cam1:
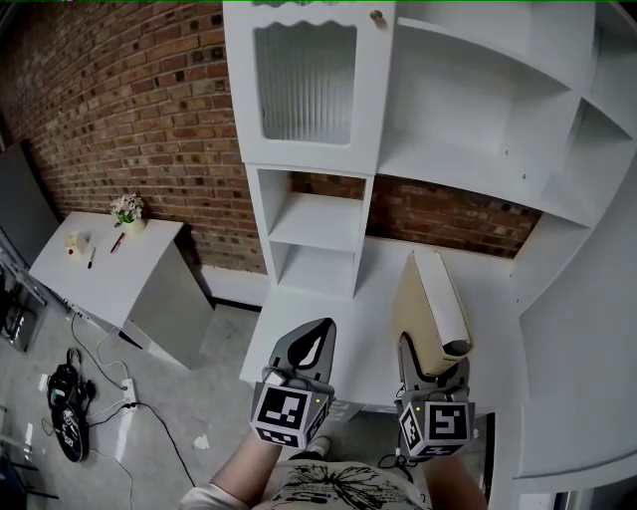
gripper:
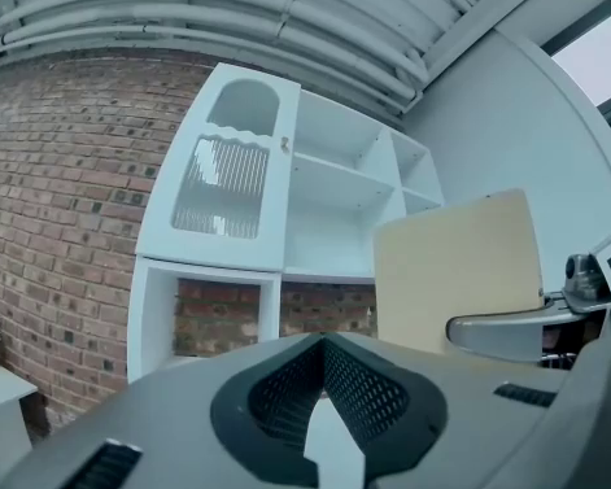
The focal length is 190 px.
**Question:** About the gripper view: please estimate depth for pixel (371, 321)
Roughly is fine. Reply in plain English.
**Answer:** Pixel (371, 321) sits about 0.85 metres away.

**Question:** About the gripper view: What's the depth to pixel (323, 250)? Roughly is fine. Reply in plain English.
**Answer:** Close to 0.75 metres.

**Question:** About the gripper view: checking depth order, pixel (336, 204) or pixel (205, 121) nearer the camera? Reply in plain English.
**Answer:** Pixel (205, 121).

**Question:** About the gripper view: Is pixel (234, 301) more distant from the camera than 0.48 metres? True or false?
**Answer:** true

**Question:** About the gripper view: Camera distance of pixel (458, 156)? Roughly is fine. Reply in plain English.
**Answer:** That's 0.92 metres.

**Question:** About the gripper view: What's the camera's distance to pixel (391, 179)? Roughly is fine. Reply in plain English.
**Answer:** Estimated at 0.67 metres.

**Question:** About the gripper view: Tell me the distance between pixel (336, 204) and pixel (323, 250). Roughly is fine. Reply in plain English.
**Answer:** Best guess: 0.20 metres.

